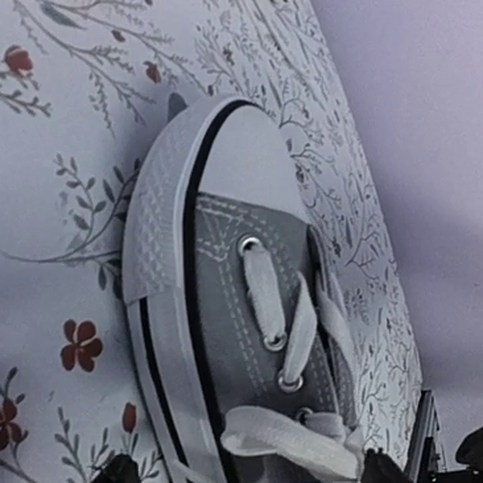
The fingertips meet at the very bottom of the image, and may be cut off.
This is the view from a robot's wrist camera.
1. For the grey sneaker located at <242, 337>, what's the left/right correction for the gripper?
left: 0.3 centimetres
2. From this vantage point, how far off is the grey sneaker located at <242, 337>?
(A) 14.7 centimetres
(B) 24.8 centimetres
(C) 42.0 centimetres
(A) 14.7 centimetres
